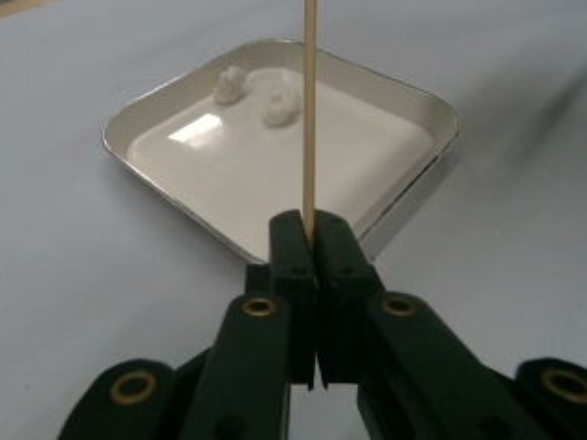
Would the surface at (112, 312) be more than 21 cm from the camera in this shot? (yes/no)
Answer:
no
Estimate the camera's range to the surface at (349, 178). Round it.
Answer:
~21 cm
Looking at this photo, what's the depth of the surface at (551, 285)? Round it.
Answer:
~17 cm
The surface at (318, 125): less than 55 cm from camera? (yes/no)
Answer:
yes
